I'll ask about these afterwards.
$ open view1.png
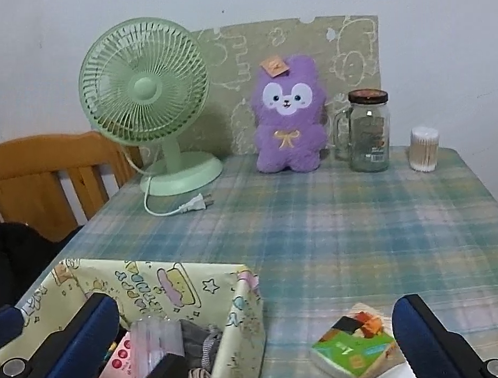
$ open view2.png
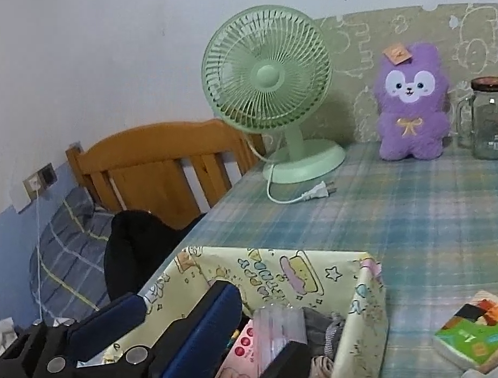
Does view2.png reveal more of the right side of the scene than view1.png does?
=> No.
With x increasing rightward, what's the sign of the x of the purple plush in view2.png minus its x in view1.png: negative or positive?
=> Positive.
